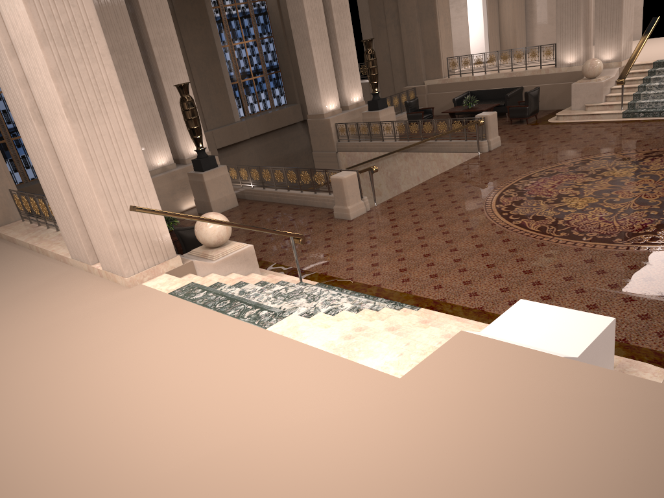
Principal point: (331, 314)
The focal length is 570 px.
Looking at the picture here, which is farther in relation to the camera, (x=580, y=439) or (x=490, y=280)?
(x=490, y=280)

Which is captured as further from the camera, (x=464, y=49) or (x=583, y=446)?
(x=464, y=49)

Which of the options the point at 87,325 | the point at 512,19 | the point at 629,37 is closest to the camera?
the point at 87,325

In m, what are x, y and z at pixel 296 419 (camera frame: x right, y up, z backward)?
(-0.24, -0.71, -3.85)

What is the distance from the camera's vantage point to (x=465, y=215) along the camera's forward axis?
9773 mm

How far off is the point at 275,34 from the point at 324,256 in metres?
17.6

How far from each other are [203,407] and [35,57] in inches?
166

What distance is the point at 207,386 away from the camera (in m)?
4.46

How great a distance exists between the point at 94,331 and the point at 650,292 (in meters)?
6.01

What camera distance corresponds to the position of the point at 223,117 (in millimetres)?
21867

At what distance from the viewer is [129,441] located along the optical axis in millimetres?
3988

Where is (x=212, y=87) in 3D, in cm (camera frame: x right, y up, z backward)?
(-446, 847, -2129)

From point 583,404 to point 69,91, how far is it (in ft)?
18.6

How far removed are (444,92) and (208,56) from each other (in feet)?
28.8

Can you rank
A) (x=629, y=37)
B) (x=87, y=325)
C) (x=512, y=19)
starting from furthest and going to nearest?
(x=512, y=19)
(x=629, y=37)
(x=87, y=325)

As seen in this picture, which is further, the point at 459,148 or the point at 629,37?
the point at 629,37

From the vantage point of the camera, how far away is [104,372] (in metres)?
4.99

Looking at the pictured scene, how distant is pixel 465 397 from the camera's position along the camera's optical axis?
3729mm

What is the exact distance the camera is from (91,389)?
476 centimetres

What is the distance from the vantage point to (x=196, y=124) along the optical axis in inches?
488

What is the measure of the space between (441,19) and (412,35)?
107 cm

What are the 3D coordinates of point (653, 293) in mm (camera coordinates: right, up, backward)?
(3565, 235, -6339)

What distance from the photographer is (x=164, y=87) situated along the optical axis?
1319 centimetres
